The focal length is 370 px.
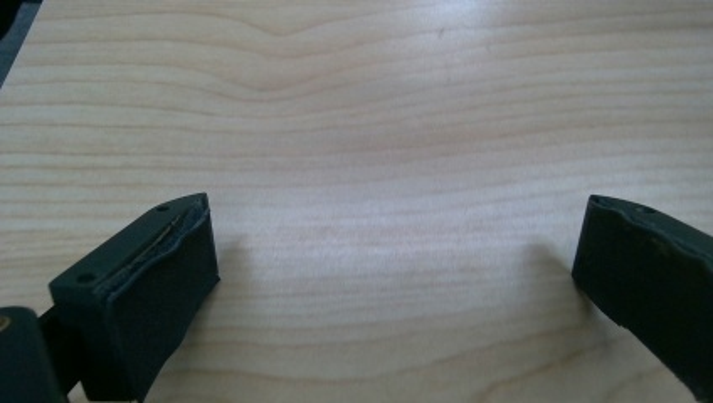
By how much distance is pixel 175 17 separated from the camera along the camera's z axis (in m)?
0.133

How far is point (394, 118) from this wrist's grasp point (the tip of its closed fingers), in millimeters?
34

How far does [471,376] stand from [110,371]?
75 mm

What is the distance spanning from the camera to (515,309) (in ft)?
0.306

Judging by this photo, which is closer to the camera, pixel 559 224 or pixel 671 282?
pixel 671 282

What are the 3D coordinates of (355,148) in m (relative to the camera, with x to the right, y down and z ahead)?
(0.000, -0.016, 0.112)

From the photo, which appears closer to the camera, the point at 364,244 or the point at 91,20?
the point at 364,244

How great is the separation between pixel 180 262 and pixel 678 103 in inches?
5.95

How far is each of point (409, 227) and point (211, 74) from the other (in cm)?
8.4

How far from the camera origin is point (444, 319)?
0.093 m

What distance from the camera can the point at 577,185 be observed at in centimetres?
10.6

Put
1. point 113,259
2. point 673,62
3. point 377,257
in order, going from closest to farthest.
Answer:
1. point 113,259
2. point 377,257
3. point 673,62

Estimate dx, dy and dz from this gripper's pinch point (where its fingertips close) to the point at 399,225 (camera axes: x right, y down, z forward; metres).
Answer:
(0.002, -0.001, -0.011)

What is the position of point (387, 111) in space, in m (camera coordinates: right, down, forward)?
(0.010, -0.029, 0.116)

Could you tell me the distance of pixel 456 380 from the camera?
3.42 inches

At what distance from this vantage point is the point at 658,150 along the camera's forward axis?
11.0 cm

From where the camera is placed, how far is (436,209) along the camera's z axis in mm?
104

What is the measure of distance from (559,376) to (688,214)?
2.41 inches

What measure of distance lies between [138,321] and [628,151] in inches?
5.25

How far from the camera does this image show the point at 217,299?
9.6 cm

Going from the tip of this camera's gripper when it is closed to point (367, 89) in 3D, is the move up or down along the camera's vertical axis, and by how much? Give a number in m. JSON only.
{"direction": "up", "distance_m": 0.044}

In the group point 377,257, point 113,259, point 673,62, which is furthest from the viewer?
point 673,62

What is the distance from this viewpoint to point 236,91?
0.120m

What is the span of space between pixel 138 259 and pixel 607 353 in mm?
106

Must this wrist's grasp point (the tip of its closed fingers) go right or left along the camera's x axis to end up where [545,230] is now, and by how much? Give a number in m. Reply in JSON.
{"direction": "right", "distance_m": 0.043}

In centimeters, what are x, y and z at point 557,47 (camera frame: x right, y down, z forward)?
(6.9, -5.3, 12.5)

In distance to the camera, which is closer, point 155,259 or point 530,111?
point 155,259
